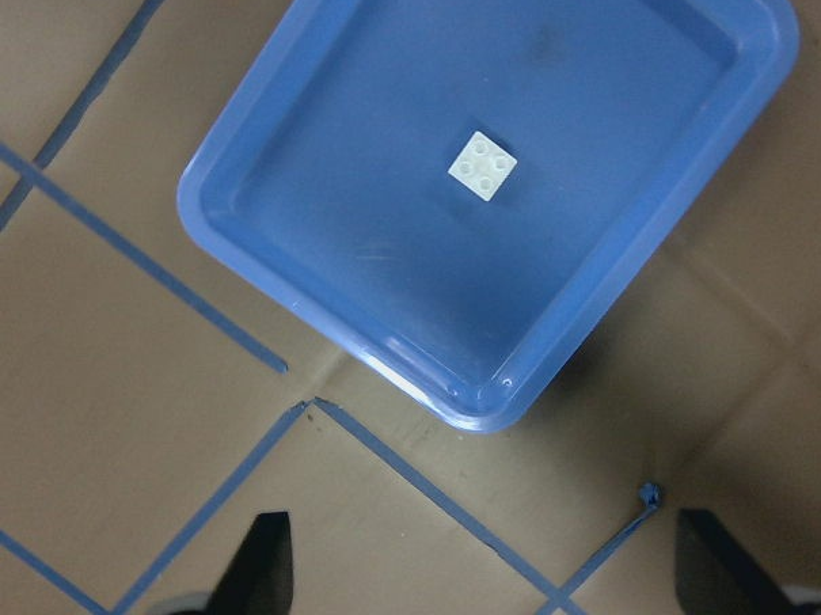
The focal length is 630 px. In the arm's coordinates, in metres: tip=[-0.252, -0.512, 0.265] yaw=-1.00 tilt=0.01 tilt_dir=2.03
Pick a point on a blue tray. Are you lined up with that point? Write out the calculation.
Blue tray: at (619, 78)
Going straight down, the gripper lands at: (462, 330)
Error right in the picture ≈ 0.104 m
Error up in the picture ≈ 0.166 m
Picture right, in the arm's axes = (cos(yaw), sin(yaw)) = (cos(-1.00), sin(-1.00)) = (0.540, -0.841)
Picture up, in the arm's axes = (-sin(yaw), cos(yaw)) = (0.841, 0.540)
Move = error right × picture right + error up × picture up = 0.104 × (0.540, -0.841) + 0.166 × (0.841, 0.540) = (0.196, 0.002) m
Goal = tip + move = (-0.252, -0.512) + (0.196, 0.002) = (-0.056, -0.510) m
Distance to move = √(0.196² + 0.002²) = 0.196 m
Lined up (within 0.02 m)? 0.196 ≥ 0.02, so no
